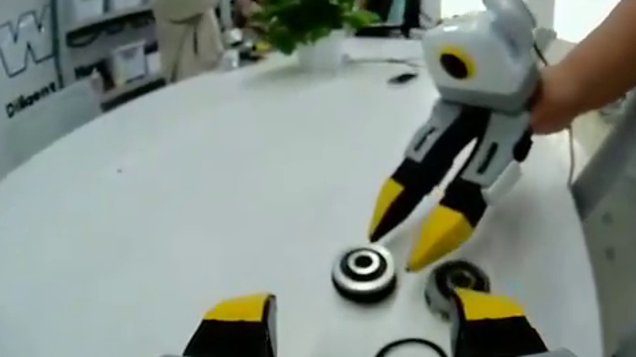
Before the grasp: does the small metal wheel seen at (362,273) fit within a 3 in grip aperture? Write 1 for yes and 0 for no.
1
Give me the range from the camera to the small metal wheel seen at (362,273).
6.7 in
